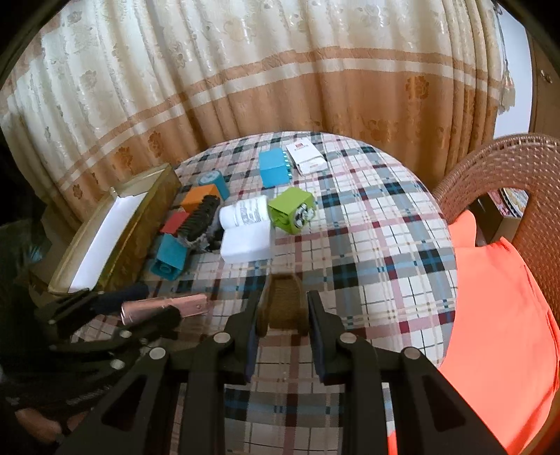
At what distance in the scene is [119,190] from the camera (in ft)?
1.233

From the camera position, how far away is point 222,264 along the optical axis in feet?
0.733

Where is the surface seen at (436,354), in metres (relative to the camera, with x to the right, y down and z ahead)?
(0.109, 0.081, 0.107)

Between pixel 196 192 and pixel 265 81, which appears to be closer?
pixel 196 192

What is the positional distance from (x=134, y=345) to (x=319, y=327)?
11.2 centimetres

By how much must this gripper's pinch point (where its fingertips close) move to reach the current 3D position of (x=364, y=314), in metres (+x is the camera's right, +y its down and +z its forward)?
(0.061, 0.019, 0.017)

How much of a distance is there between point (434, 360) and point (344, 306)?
8.5 cm

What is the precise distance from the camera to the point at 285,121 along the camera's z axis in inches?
17.89

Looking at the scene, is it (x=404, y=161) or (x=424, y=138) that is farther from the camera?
(x=404, y=161)

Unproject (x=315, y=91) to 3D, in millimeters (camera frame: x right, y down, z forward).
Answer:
(80, -364, 428)

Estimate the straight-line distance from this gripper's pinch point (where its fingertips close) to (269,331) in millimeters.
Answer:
47

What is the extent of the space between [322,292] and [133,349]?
148mm

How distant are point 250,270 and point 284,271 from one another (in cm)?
3.6

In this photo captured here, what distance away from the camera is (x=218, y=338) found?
0.075 m

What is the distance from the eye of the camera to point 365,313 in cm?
14.7

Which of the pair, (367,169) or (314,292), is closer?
(314,292)

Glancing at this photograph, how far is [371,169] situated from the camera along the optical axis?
0.875 feet

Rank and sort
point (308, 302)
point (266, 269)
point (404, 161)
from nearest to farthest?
point (308, 302) < point (266, 269) < point (404, 161)

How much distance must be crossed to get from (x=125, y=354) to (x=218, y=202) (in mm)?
190

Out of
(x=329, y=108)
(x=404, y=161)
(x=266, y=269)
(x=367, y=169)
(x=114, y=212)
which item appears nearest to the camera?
(x=266, y=269)

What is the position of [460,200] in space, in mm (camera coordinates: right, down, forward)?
(296, -68, 263)

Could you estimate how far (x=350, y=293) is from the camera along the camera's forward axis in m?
0.162

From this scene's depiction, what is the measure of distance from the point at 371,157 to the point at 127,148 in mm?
747

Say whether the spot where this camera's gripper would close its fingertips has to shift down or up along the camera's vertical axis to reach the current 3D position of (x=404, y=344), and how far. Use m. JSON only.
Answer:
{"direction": "down", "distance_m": 0.036}

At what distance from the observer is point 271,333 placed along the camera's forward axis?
157 mm

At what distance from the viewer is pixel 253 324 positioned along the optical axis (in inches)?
3.49

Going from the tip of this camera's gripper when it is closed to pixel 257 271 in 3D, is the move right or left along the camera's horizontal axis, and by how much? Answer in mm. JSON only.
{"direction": "left", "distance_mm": 25}
